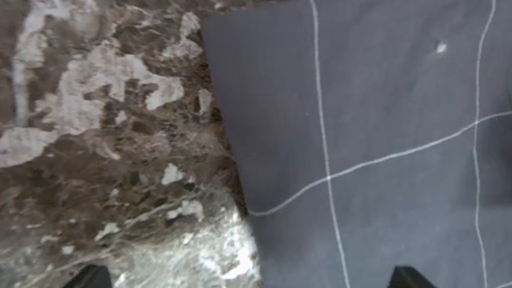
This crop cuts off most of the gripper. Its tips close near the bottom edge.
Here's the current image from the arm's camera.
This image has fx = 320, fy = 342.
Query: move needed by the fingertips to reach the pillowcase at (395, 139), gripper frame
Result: right by 6.4 cm, then up by 1.1 cm, then forward by 5.6 cm
